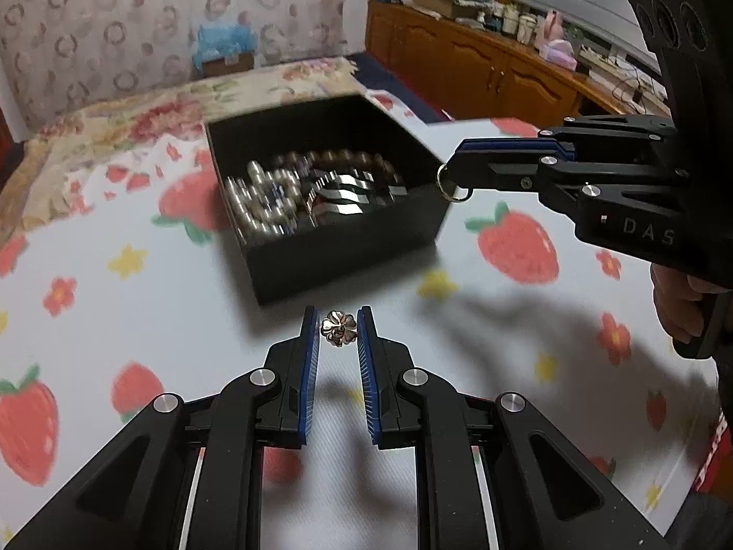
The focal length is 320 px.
To place the black jewelry box near 283,267 at the strawberry-print cloth near 520,309, the robot would have to move it horizontally to the right in the image.
Left/right direction to push the gold flower charm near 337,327 to the strawberry-print cloth near 520,309: right.
